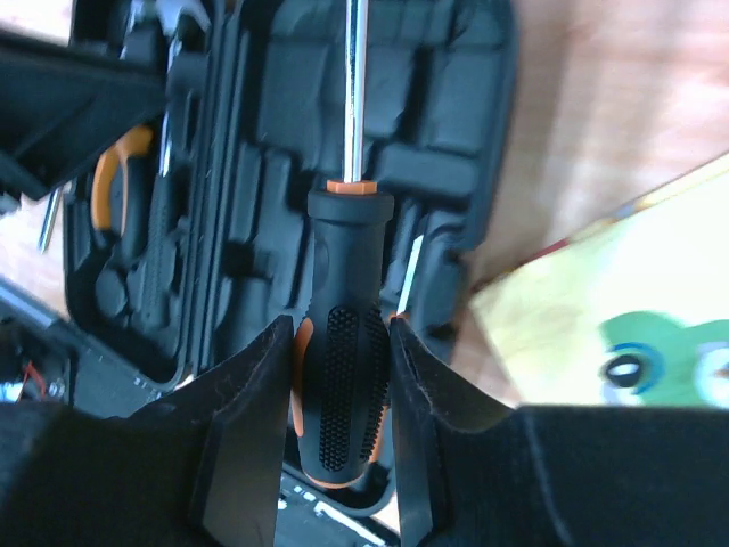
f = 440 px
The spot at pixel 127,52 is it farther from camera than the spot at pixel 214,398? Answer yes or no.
yes

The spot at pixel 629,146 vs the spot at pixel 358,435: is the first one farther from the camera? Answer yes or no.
yes

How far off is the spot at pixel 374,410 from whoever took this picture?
0.130 meters

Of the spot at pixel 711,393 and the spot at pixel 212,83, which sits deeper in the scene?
the spot at pixel 212,83

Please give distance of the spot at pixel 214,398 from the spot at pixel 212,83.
0.206 meters

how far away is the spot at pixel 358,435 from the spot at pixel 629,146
0.149 meters

